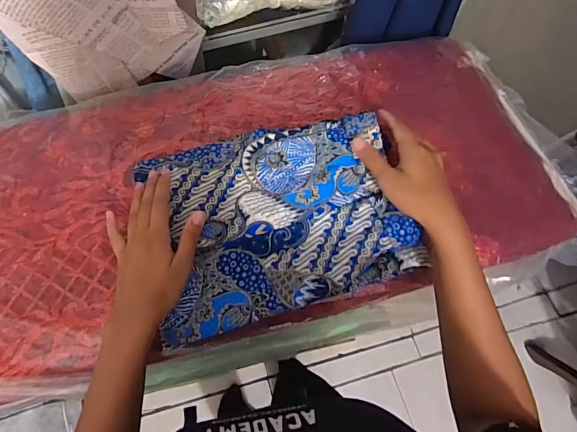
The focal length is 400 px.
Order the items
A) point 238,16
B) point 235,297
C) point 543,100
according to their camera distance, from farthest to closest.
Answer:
point 543,100 → point 238,16 → point 235,297

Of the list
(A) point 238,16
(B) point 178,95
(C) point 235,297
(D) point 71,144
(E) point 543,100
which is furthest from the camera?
(E) point 543,100

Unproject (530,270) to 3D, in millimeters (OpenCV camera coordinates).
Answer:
(806, 166, 1498)

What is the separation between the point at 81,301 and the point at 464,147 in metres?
0.48

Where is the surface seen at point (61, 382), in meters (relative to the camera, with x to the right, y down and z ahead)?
(-0.240, 0.172, 0.425)

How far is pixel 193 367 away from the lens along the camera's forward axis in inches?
18.57

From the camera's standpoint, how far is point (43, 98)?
59.6 centimetres

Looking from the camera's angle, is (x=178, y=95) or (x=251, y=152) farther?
(x=178, y=95)

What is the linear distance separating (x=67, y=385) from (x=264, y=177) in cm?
30.2

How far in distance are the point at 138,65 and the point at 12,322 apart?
1.262ft

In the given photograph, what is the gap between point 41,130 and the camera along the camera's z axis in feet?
1.63

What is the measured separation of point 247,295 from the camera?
429 millimetres

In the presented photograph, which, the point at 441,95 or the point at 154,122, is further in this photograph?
the point at 441,95

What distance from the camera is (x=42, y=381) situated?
1.375 ft

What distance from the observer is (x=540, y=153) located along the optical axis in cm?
55.5

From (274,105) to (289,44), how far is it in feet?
1.58

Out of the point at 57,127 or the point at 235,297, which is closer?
the point at 235,297

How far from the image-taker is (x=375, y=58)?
1.903 ft

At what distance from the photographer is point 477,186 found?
518 mm

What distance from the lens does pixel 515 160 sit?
0.52 m

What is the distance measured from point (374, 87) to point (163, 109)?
0.955 feet

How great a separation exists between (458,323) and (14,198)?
50.5 centimetres

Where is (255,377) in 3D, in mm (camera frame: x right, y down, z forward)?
(-111, 488, 1324)
